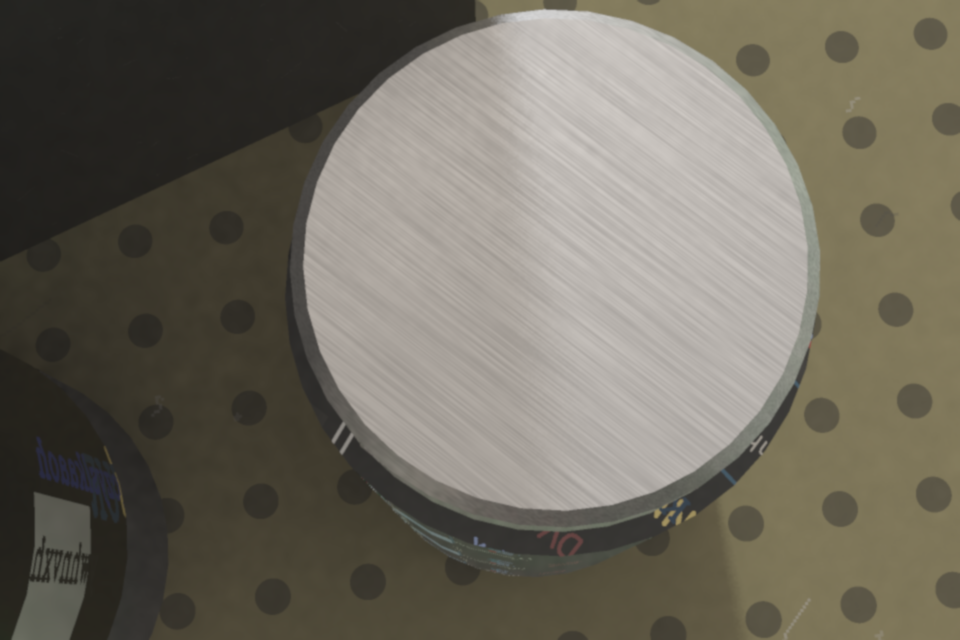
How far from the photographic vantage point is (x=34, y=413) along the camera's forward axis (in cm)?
26.7

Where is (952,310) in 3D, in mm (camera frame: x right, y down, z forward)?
(108, -2, 357)

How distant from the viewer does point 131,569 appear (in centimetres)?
31.4

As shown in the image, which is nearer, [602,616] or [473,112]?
[473,112]

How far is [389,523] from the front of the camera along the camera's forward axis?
0.350 m

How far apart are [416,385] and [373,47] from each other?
0.527ft

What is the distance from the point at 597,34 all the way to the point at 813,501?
0.562 feet

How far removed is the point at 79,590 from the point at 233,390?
0.087m

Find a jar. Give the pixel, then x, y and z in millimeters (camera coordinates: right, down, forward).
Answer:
(552, 287), at (9, -4, 203)

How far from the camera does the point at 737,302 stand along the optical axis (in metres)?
0.203

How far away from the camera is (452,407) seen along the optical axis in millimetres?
200

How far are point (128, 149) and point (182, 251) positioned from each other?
0.035m

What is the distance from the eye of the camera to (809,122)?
1.201ft

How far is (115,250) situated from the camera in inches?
14.25

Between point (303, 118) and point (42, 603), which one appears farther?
point (303, 118)

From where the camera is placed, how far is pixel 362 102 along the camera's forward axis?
0.208m

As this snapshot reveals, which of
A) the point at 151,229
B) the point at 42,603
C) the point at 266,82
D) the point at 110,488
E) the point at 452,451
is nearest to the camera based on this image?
the point at 452,451

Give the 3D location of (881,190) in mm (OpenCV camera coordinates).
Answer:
(93, -30, 363)
